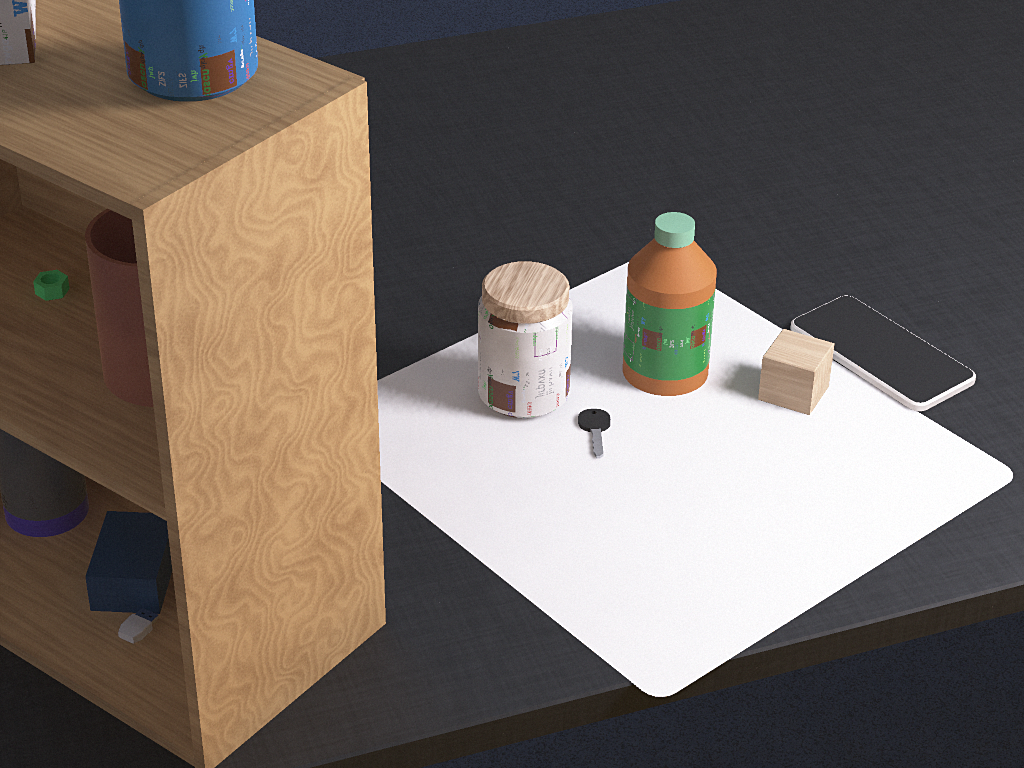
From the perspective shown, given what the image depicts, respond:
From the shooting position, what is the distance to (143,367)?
4.057 feet

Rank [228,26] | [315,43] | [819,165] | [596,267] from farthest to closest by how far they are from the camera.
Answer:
[315,43] → [819,165] → [596,267] → [228,26]

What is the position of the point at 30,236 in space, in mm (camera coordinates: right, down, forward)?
(-325, -100, 1406)

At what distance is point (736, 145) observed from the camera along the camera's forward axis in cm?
193.6

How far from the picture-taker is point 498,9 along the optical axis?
3.765 meters

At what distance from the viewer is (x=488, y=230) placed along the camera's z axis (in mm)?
1812

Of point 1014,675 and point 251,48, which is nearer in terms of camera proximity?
point 251,48

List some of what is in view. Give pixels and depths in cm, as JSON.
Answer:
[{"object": "block", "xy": [796, 371], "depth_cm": 158.4}, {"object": "plug", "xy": [137, 625], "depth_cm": 138.0}]

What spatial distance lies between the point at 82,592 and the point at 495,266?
508 millimetres

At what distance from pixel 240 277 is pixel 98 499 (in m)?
0.414

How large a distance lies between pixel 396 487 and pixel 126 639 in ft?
0.802

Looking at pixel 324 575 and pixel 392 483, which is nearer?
pixel 324 575

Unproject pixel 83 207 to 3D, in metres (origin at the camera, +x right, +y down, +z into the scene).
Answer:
(-0.287, -0.118, 1.394)

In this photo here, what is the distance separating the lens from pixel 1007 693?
2.375 metres

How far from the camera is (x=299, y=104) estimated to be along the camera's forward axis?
114.4 cm

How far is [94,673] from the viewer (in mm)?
1355

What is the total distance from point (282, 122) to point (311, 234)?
0.077 meters

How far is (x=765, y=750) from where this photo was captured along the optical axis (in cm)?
230.0
